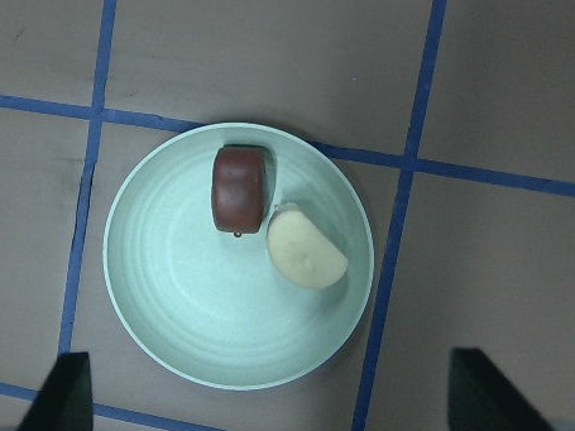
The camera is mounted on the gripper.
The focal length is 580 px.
Gripper pointing at the cream bun near column 307, row 247 with under 3.1 cm of offset from its axis? No
Is the robot's tool lined up with the brown bun near column 240, row 187, allowing 2 cm of error? Yes
From the fingertips, how far forward (along the gripper axis) is the plate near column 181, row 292? Reply in plain English. About 29.4 cm, forward only.
